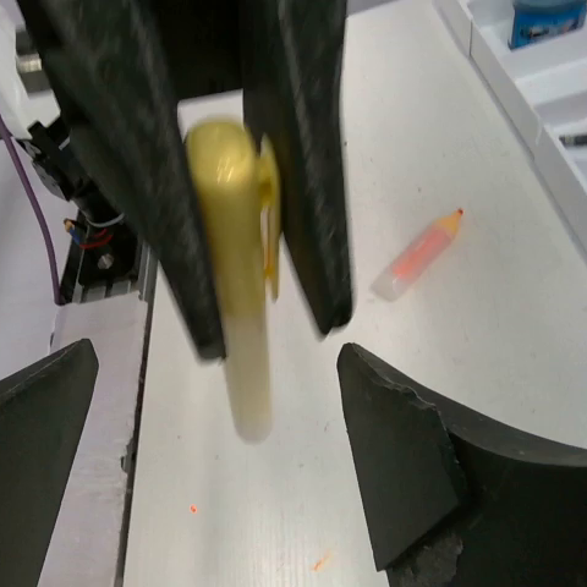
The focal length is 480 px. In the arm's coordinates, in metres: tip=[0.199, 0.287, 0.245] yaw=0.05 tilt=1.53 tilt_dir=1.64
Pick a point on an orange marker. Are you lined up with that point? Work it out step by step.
Orange marker: pixel (416, 257)
Spot straight below the gripper: (324, 515)
Error right in the picture ~ 0.097 m
Error up in the picture ~ 0.187 m
Picture right, in the arm's axes = (cos(yaw), sin(yaw)) = (cos(0.05), sin(0.05)) = (0.999, 0.050)
Picture up, in the arm's axes = (-sin(yaw), cos(yaw)) = (-0.050, 0.999)
Move = error right * picture right + error up * picture up = 0.097 * (0.999, 0.050) + 0.187 * (-0.050, 0.999) = (0.088, 0.192) m
Goal = tip + move = (0.199, 0.287) + (0.088, 0.192) = (0.287, 0.479) m
Distance to move = sqrt(0.088**2 + 0.192**2) = 0.211 m
Lined up (within 0.02 m)? 0.211 >= 0.02, so no
